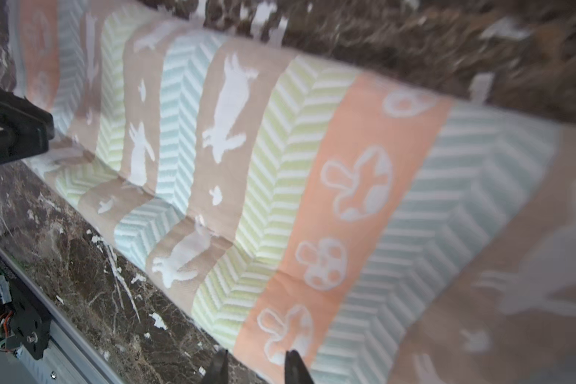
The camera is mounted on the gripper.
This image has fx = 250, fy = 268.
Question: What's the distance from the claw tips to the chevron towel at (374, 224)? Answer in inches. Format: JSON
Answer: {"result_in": 2.7}

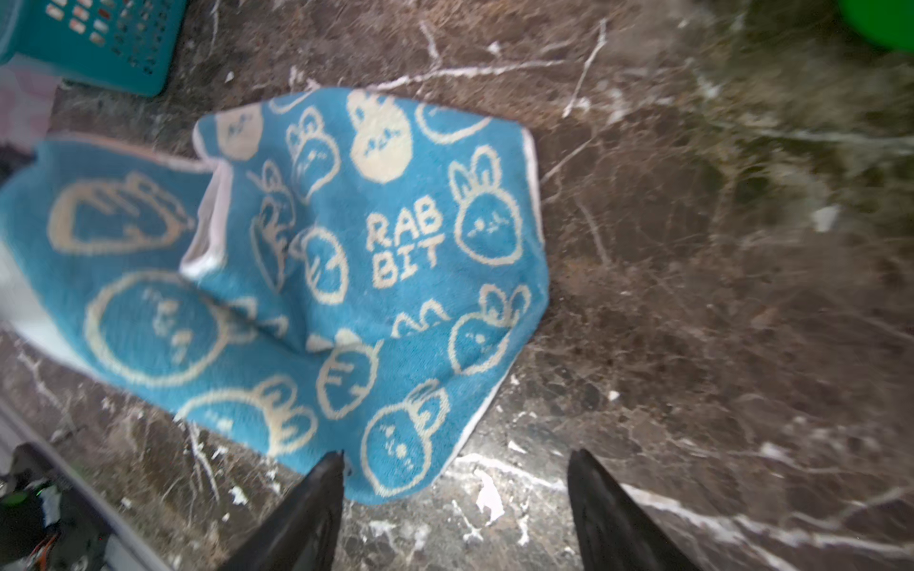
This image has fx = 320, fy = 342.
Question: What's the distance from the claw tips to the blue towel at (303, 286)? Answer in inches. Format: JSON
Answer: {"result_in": 6.2}

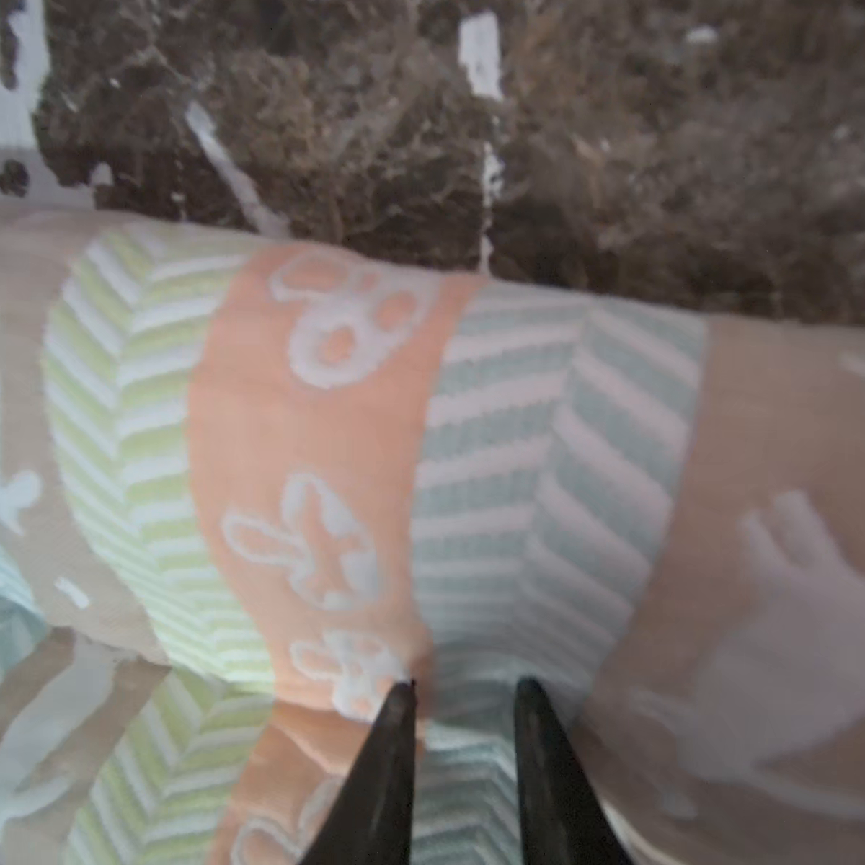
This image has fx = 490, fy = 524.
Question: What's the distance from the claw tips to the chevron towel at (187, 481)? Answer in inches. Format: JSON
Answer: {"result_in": 2.5}

